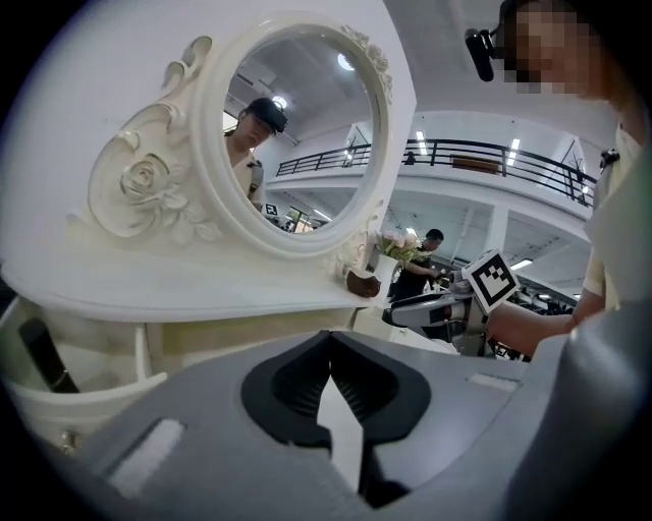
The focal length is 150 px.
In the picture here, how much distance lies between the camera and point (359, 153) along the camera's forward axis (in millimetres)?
3513

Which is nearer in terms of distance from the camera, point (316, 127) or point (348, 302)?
point (348, 302)

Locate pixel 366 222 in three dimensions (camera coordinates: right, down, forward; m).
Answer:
(0.123, -0.116, 0.487)

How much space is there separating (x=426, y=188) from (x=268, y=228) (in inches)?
110.55

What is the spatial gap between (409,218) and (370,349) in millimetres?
4278

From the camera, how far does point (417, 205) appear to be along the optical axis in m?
2.89

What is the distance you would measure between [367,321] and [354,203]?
354mm

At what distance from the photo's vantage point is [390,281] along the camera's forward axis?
592 mm

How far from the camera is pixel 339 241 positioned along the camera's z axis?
41.0 cm

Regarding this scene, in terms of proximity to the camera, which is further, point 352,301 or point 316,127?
point 316,127

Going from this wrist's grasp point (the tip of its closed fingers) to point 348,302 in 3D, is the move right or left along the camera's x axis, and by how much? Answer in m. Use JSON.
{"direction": "right", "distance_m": 0.037}

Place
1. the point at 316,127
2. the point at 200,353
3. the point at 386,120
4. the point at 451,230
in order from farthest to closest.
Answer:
the point at 316,127 → the point at 451,230 → the point at 386,120 → the point at 200,353

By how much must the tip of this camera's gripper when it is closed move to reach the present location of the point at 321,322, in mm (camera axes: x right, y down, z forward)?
(-27, 116, 275)

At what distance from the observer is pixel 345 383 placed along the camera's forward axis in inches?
3.31

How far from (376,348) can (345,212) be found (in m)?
0.43

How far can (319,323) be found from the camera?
376 millimetres

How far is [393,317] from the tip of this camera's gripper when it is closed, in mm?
155

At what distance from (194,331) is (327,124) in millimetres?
5359

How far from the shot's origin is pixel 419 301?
0.25 meters

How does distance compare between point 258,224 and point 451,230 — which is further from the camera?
point 451,230

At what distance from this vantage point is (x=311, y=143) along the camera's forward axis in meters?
4.43

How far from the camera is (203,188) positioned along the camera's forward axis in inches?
6.69

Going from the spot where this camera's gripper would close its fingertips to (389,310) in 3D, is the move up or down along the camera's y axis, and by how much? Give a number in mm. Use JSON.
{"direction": "down", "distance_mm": 34}

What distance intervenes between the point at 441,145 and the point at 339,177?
7.806 ft

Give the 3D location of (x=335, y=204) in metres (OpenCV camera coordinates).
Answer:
(0.198, -1.486, 4.114)

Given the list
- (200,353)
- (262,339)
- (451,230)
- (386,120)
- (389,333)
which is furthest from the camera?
(451,230)

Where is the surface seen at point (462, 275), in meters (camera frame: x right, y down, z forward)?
(0.214, 0.028, 0.201)
